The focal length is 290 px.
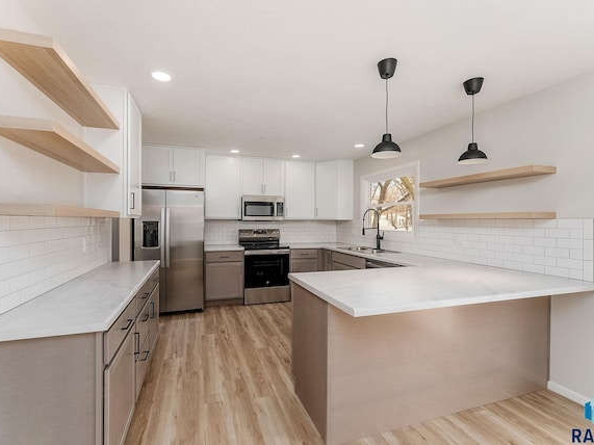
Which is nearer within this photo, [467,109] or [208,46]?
[208,46]

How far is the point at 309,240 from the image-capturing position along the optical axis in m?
5.59

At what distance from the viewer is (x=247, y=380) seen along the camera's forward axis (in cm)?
243

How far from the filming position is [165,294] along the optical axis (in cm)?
398

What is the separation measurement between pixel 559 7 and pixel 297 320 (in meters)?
2.33

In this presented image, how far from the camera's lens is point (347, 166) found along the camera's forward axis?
17.1 feet

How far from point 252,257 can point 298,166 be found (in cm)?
177

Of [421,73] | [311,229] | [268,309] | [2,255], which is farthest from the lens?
[311,229]

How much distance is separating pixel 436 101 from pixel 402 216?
1845mm

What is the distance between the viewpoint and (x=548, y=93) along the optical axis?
2.39 m

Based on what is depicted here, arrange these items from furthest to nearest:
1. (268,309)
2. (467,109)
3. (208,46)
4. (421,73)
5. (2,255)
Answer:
(268,309) → (467,109) → (421,73) → (208,46) → (2,255)

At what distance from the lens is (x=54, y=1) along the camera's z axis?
1392 mm

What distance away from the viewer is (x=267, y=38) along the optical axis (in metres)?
1.71

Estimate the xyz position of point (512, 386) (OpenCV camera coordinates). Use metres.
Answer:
(1.60, 1.22, 2.26)

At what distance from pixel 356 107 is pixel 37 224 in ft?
8.53

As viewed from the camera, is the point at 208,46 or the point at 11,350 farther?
the point at 208,46

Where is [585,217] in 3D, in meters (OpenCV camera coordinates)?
(2.05, -0.03, 2.18)

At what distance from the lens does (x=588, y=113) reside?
2.17m

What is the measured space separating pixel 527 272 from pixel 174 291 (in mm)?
3970

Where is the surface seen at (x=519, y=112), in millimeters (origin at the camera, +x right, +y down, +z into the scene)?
(1907, -943, 2598)

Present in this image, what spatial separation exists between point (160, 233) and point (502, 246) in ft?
12.8

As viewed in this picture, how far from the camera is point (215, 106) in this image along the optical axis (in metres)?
2.69

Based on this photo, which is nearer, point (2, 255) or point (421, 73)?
point (2, 255)
